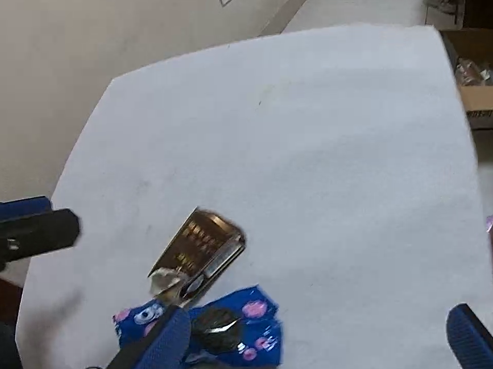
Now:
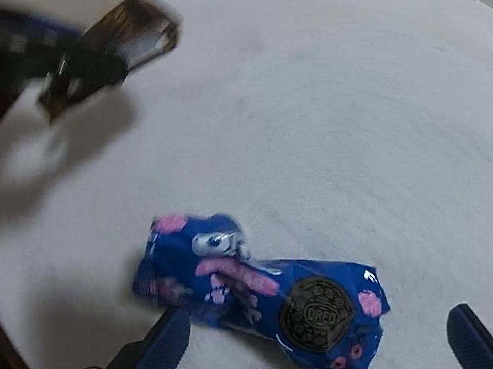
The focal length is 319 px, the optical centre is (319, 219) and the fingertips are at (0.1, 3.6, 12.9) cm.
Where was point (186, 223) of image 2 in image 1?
[130, 311]
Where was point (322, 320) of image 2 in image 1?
[218, 330]
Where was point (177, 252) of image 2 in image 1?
[130, 328]
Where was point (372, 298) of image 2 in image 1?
[257, 304]
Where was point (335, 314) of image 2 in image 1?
[226, 323]
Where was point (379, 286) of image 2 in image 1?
[261, 295]
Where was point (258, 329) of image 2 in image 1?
[191, 352]
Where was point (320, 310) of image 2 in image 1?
[215, 325]
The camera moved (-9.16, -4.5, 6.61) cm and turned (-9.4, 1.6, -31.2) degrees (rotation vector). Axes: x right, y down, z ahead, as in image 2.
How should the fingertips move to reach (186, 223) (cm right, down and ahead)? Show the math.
Match in image 1: (130, 311)
Lens distortion: large, but it has little effect on this depth
Corrected for the turn = (130, 311) rotated by (9.4, -1.6, 31.2) degrees = (113, 147)
Parallax in y = 147 - 223 = -76 px
Pixels from centre = 147 - 219 = -72 px
Depth = (focal length · move down - pixels from centre · move ahead) / parallax = (319 · (-4.5) - (-72) · 6.61) / (-76) = (-1435.5 - (-475.92)) / (-76) = -959.58 / (-76) = 12.6 cm
Right of the camera ≈ -5.6 cm
Down from the camera ≈ 0.2 cm
Offset = (right, down, depth) - fingertips = (-5.6, 0.2, 12.6) - (0.1, 3.6, 12.9) = (-5.7, -3.4, -0.3) cm
Would closing now pinch that exact spot? no
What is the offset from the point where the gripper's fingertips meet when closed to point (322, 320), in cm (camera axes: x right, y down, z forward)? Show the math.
Match in image 1: (218, 330)
Lens distortion: too large to triangulate
Depth by eye ≈ 12.9 cm
Right of the camera ≈ 0.1 cm
Down from the camera ≈ 4.3 cm
Offset = (right, down, depth) - fingertips = (0.1, 4.3, 12.9) - (0.1, 3.6, 12.9) = (0.0, 0.7, 0.0) cm
Would closing now pinch that exact spot? yes
